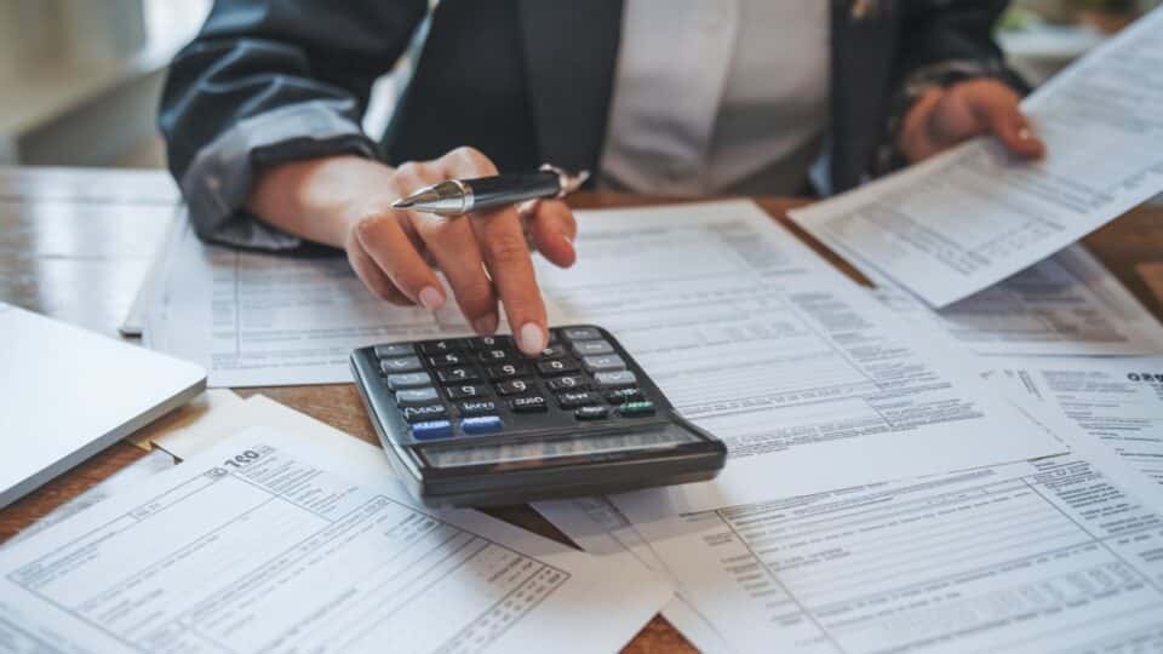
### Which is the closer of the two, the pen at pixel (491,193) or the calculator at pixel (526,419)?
calculator

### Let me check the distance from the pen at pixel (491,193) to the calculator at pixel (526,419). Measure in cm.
14.3

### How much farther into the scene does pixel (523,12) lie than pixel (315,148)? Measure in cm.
20.5

